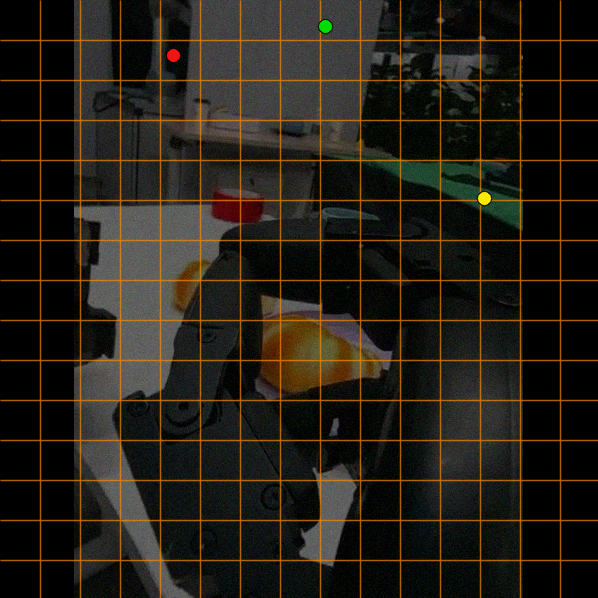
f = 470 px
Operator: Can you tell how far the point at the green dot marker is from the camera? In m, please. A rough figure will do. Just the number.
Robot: 2.6
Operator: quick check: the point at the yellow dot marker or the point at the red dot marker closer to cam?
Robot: point at the yellow dot marker
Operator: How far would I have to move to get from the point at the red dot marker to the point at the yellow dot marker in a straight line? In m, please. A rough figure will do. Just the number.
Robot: 2.2
